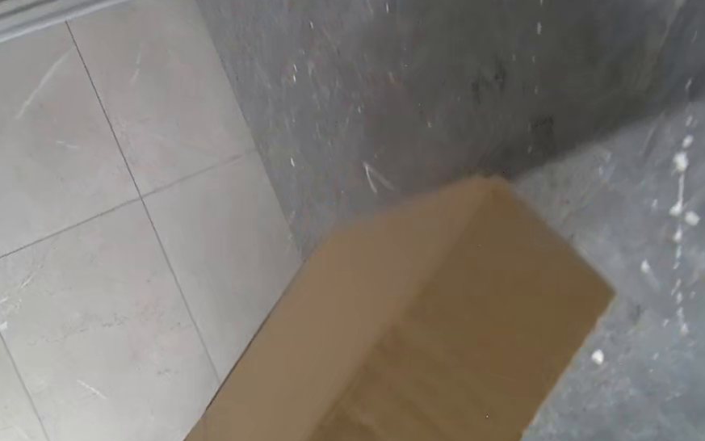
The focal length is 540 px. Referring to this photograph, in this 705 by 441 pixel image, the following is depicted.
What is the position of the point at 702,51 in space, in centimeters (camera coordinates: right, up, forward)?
(10.8, 4.9, 18.7)

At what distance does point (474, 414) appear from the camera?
151 mm

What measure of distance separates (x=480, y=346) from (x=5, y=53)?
0.85 metres

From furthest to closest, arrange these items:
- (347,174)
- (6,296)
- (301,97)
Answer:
(6,296), (301,97), (347,174)

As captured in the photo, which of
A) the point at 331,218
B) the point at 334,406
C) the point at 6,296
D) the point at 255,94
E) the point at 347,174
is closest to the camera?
the point at 334,406

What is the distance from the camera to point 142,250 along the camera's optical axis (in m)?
0.79

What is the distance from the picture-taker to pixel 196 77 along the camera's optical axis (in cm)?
83.9

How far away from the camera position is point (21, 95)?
29.75 inches

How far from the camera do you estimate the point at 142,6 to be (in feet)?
2.70

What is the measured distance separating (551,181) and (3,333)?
0.76 meters

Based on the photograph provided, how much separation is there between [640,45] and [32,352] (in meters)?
0.80

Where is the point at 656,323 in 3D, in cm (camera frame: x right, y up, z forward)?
(12.7, -4.2, 24.2)

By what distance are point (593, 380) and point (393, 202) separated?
195 mm

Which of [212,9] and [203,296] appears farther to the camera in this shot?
[203,296]

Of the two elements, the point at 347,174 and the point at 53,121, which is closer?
the point at 347,174

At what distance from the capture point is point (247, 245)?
0.84 meters

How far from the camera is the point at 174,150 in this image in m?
0.82

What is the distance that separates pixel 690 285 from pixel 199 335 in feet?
2.30

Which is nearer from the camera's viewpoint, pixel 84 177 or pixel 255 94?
pixel 255 94

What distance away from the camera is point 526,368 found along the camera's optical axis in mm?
155

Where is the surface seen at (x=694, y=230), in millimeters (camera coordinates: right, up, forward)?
(122, -5, 211)

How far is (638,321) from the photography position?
0.819 feet

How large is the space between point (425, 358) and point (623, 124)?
0.13 m
